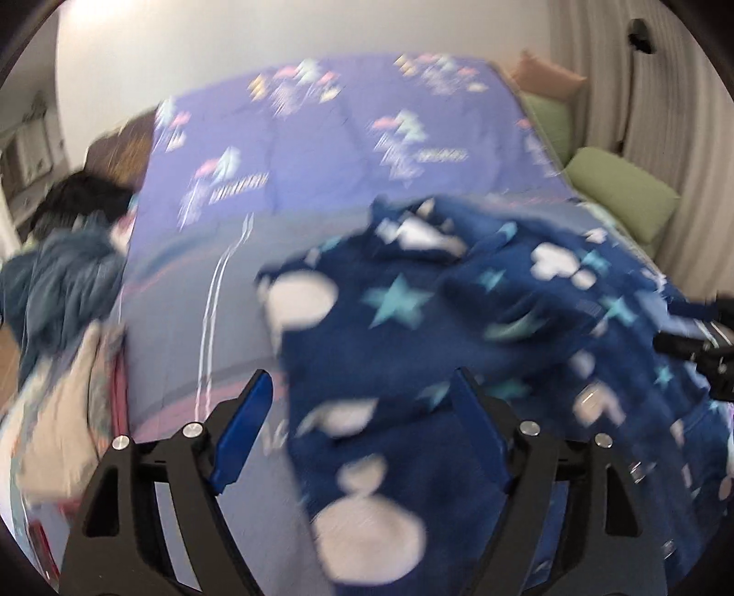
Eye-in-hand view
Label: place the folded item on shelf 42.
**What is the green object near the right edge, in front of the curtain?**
A cushion

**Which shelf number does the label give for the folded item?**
42

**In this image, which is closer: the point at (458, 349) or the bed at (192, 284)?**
point at (458, 349)

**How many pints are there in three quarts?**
Six pints

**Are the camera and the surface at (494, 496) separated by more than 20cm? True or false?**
false

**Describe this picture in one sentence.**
A dark blue cloth with stars and pale patches is spread over a bed, with green cushions and curtains behind it and gripper fingers in the foreground.

